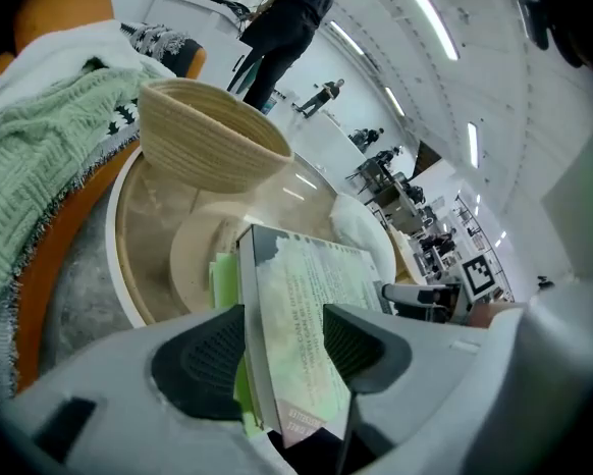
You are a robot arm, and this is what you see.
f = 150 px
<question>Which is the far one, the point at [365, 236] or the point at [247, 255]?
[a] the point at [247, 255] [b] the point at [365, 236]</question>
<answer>b</answer>
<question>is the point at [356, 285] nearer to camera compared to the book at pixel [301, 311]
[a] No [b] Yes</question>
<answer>a</answer>
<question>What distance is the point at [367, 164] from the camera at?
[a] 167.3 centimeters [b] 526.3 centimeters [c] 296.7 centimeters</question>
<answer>c</answer>
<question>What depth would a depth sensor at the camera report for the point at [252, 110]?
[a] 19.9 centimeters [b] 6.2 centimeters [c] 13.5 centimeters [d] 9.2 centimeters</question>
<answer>a</answer>
